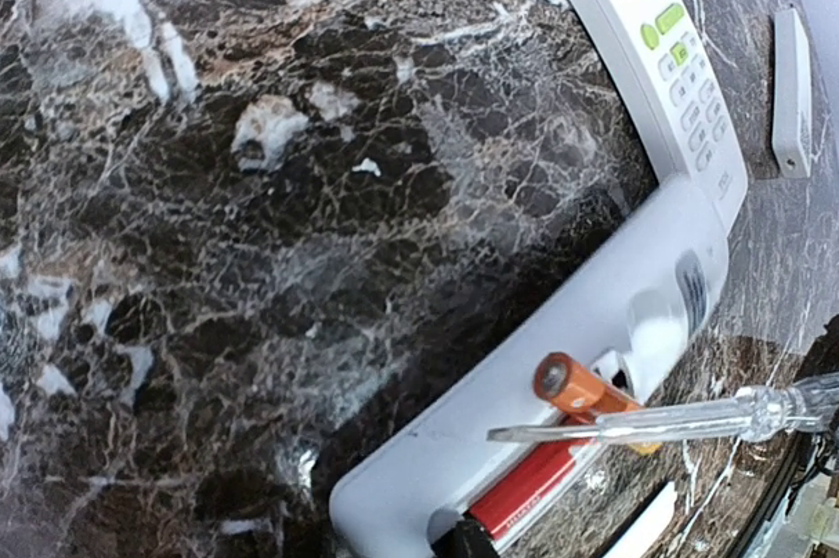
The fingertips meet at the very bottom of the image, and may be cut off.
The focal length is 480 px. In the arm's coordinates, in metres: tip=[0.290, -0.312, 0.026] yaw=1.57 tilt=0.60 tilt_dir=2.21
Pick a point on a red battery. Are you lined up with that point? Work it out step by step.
Red battery: at (528, 484)
Spot straight below the gripper: (396, 542)
Offset right in the image ≈ 0.026 m
Offset up in the image ≈ 0.012 m
Image right, in the arm's axes = (cos(yaw), sin(yaw)) = (cos(1.57), sin(1.57)) = (0.001, 1.000)
Image up, in the arm's axes = (-sin(yaw), cos(yaw)) = (-1.000, 0.001)
Move = offset right · image right + offset up · image up = 0.026 · (0.001, 1.000) + 0.012 · (-1.000, 0.001) = (-0.012, 0.026) m
Goal = tip + move = (0.290, -0.312) + (-0.012, 0.026) = (0.278, -0.286) m
Distance to move = √((-0.012)² + 0.026²) = 0.029 m
Lined up (within 0.02 m)? 0.029 ≥ 0.02, so no
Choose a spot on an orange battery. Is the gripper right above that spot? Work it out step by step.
Orange battery: at (574, 380)
Spot straight below the gripper: (396, 542)
Offset right in the image ≈ 0.029 m
Offset up in the image ≈ 0.037 m
Image right, in the arm's axes = (cos(yaw), sin(yaw)) = (cos(1.57), sin(1.57)) = (0.001, 1.000)
Image up, in the arm's axes = (-sin(yaw), cos(yaw)) = (-1.000, 0.001)
Move = offset right · image right + offset up · image up = 0.029 · (0.001, 1.000) + 0.037 · (-1.000, 0.001) = (-0.037, 0.029) m
Goal = tip + move = (0.290, -0.312) + (-0.037, 0.029) = (0.253, -0.283) m
Distance to move = √((-0.037)² + 0.029²) = 0.047 m
Lined up (within 0.02 m)? 0.047 ≥ 0.02, so no
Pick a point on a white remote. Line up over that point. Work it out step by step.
White remote: at (618, 304)
Spot straight below the gripper: (396, 542)
Offset right in the image ≈ 0.056 m
Offset up in the image ≈ 0.049 m
Image right, in the arm's axes = (cos(yaw), sin(yaw)) = (cos(1.57), sin(1.57)) = (0.001, 1.000)
Image up, in the arm's axes = (-sin(yaw), cos(yaw)) = (-1.000, 0.001)
Move = offset right · image right + offset up · image up = 0.056 · (0.001, 1.000) + 0.049 · (-1.000, 0.001) = (-0.049, 0.056) m
Goal = tip + move = (0.290, -0.312) + (-0.049, 0.056) = (0.241, -0.256) m
Distance to move = √((-0.049)² + 0.056²) = 0.074 m
Lined up to begin with (within 0.02 m)? 0.074 ≥ 0.02, so no
